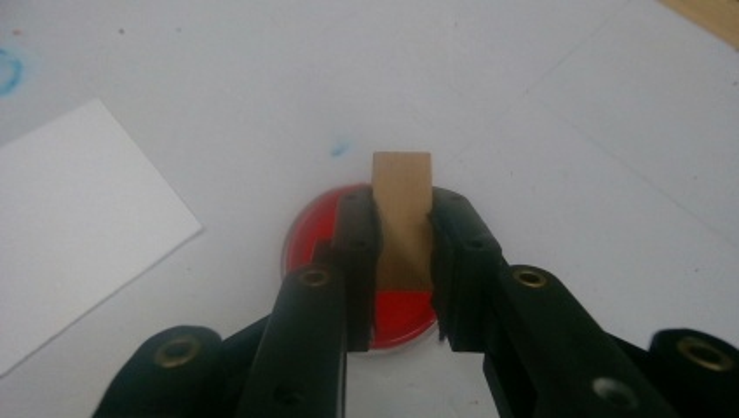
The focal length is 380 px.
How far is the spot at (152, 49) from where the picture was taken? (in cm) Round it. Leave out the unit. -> 23
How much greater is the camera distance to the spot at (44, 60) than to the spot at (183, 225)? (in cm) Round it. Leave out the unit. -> 3
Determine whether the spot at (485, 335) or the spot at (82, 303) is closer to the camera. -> spot at (485, 335)
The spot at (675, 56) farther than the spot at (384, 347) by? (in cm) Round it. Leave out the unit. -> 11
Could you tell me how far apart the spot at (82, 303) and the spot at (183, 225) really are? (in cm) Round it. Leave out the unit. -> 5
